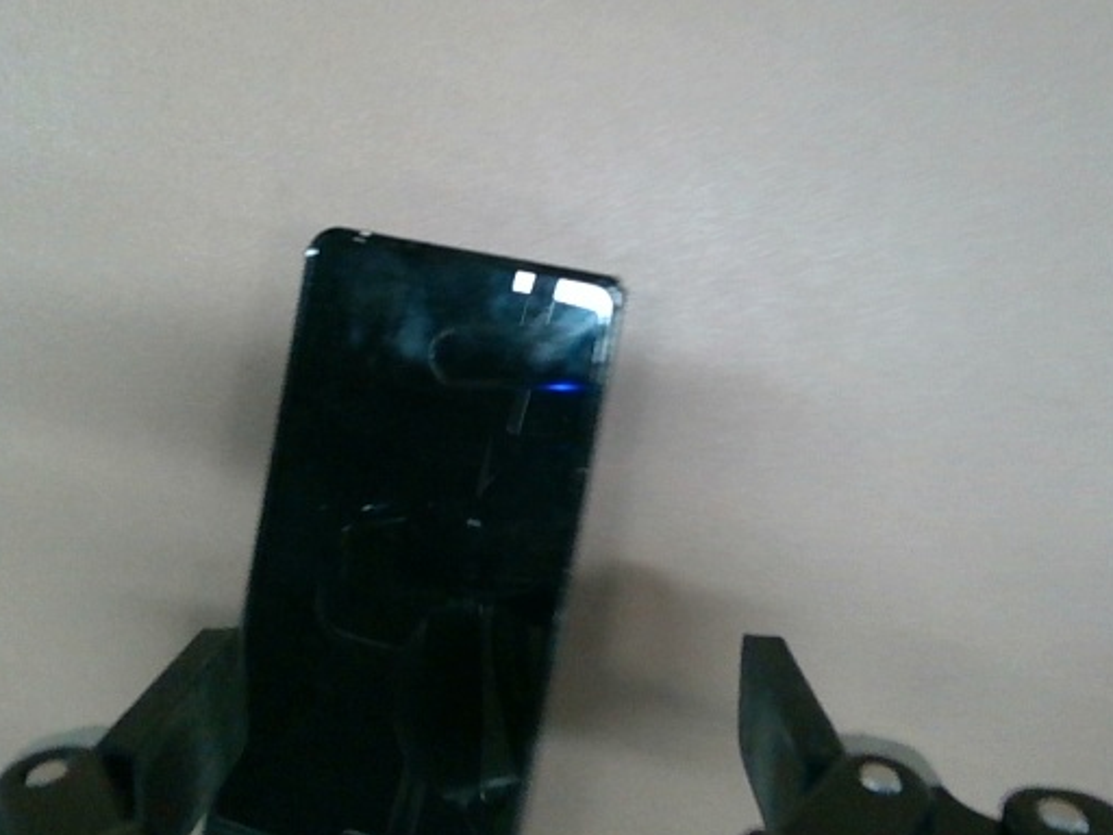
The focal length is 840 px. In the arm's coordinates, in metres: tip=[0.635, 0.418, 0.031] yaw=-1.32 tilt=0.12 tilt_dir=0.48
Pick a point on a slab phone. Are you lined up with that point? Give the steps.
Slab phone: at (438, 540)
Where the gripper would land: (505, 630)
Offset right in the picture ~ -0.015 m
Offset up in the picture ~ 0.019 m
Picture right, in the arm's axes = (cos(yaw), sin(yaw)) = (cos(-1.32), sin(-1.32)) = (0.248, -0.969)
Picture up, in the arm's axes = (-sin(yaw), cos(yaw)) = (0.969, 0.248)
Move = offset right * picture right + offset up * picture up = -0.015 * (0.248, -0.969) + 0.019 * (0.969, 0.248) = (0.015, 0.019) m
Target = tip + move = (0.635, 0.418) + (0.015, 0.019) = (0.650, 0.437) m
Distance to move = sqrt(0.015**2 + 0.019**2) = 0.024 m
Lined up (within 0.02 m)? 0.024 >= 0.02, so no
